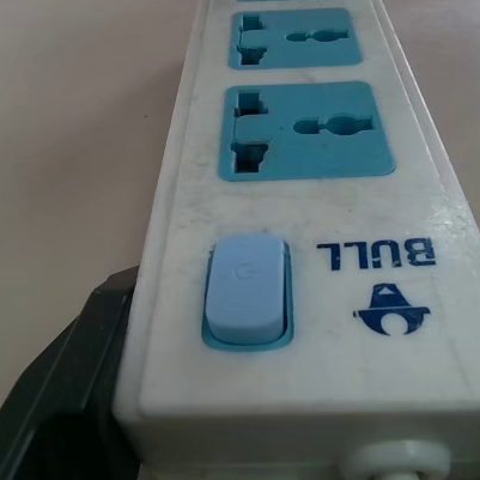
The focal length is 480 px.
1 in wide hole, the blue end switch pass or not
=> yes
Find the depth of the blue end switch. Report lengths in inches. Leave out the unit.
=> 2.6
